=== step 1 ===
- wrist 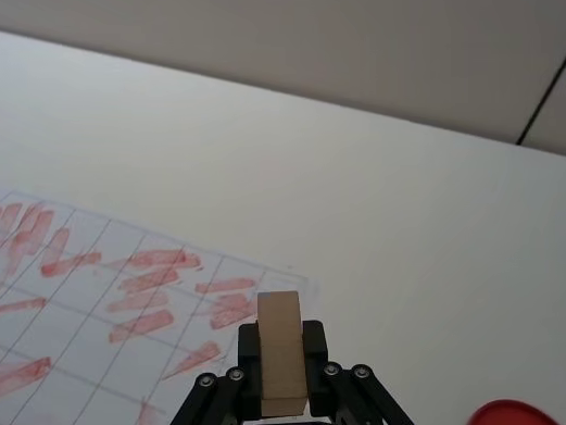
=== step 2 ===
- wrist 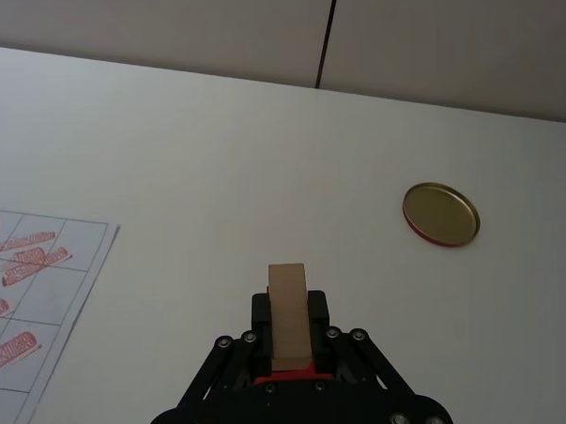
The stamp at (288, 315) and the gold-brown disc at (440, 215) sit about 191 millimetres from each other.
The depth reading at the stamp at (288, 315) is 159 millimetres.
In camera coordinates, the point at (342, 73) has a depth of 375 millimetres.
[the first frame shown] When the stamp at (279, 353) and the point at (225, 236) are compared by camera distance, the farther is the point at (225, 236).
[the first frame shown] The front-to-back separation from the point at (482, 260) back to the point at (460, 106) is 80 millimetres.
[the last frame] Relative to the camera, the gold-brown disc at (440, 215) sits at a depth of 299 millimetres.
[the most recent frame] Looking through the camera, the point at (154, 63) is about 386 millimetres away.
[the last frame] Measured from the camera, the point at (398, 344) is 242 millimetres away.
